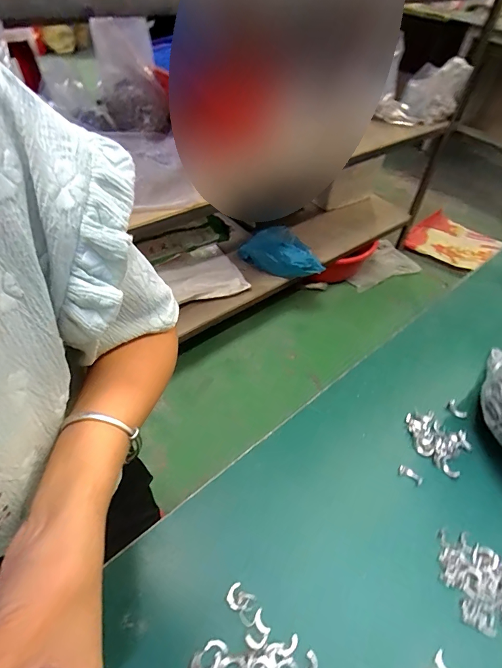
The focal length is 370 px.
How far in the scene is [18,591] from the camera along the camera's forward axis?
0.175 metres

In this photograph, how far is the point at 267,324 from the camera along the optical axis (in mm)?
1425

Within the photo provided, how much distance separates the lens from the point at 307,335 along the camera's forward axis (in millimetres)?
1346

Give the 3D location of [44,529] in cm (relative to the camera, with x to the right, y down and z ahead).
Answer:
(-10.8, 10.3, 19.5)

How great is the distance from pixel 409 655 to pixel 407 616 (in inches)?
0.85

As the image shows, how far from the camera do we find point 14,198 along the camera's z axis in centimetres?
17.7

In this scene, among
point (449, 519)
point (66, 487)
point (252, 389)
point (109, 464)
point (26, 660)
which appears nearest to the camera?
point (26, 660)

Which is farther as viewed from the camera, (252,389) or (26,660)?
(252,389)

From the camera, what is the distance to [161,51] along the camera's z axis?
1030 mm

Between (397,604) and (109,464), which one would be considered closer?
(109,464)

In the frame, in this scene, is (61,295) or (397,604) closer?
(61,295)

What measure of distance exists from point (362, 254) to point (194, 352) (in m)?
0.730

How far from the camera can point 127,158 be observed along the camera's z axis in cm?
22.0

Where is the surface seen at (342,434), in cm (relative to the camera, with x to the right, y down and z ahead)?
(8.6, 9.4, 35.0)

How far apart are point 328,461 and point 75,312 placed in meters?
0.243

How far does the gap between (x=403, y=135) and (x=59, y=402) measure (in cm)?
119.2

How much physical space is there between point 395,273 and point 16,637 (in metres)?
1.655

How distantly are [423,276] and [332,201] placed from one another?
0.516 m

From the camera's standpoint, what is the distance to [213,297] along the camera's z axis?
1.175 metres

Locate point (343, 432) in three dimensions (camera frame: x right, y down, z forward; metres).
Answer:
(0.087, 0.093, 0.351)

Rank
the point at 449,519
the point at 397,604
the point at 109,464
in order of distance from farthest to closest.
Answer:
the point at 449,519 > the point at 397,604 > the point at 109,464

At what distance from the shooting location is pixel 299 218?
1496mm

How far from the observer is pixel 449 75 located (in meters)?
1.063
